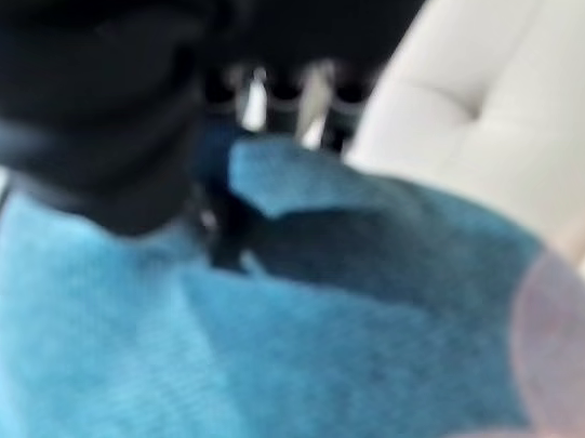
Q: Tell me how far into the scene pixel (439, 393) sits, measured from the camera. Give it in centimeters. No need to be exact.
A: 8 centimeters
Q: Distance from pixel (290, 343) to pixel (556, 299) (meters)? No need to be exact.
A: 0.07 meters
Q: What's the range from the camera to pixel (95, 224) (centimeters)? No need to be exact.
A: 7 centimeters
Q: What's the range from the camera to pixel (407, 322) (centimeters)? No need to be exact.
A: 8 centimeters
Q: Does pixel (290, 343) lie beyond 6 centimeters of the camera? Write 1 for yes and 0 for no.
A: 1
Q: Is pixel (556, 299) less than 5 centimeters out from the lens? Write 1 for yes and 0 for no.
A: 0
